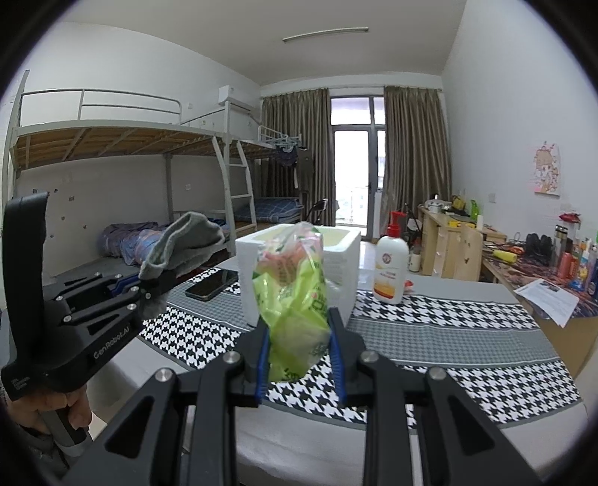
Now determine: the spot at pixel 449,205 or the spot at pixel 390,185, which is farther from the camera?
=> The spot at pixel 390,185, by depth.
Give me the depth of the spot at pixel 372,166.
=> Roughly 11.6 ft from the viewpoint.
How much deeper does the spot at pixel 289,98 sit in the image than the spot at pixel 363,263?
=> Around 2.1 ft, I think.
In this picture, how far from the camera is the spot at pixel 295,134?
=> 12.0 ft from the camera.
